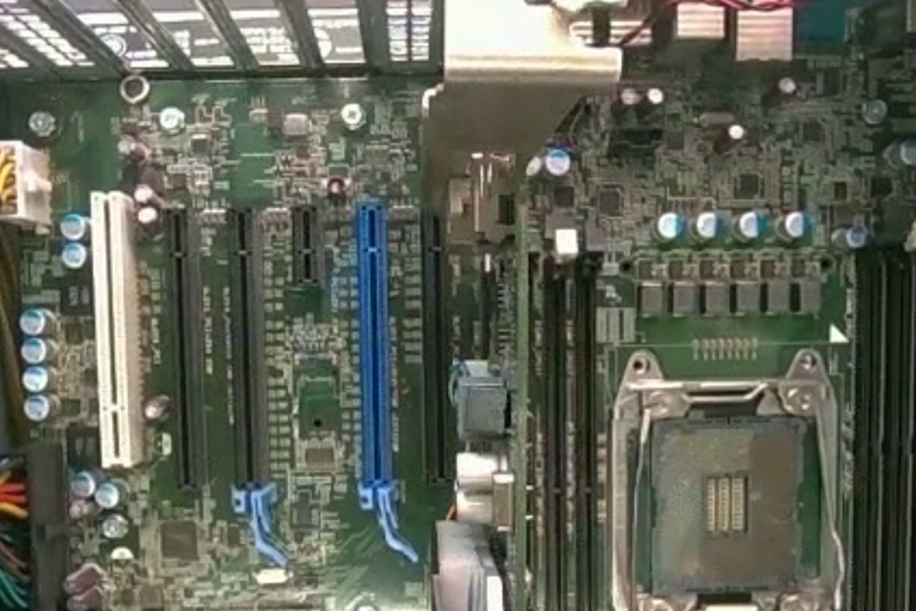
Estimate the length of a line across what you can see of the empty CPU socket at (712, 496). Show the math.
Real span ≈ 7.3 cm
Opposite edges: (608, 498), (825, 495)
Span in pixels = √((825 - 608)² + (498 - 495)²) = 217 px
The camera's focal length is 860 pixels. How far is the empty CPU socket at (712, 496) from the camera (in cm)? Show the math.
Depth = focal length × real span / span in pixels = 860 × 7.3 / 217 = 28.9 cm
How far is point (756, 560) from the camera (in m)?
0.28
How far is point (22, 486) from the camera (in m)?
0.26
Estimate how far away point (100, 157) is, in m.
0.27
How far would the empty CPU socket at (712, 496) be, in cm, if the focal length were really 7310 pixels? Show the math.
Depth = focal length × real span / span in pixels = 7310 × 7.3 / 217 = 245.9 cm
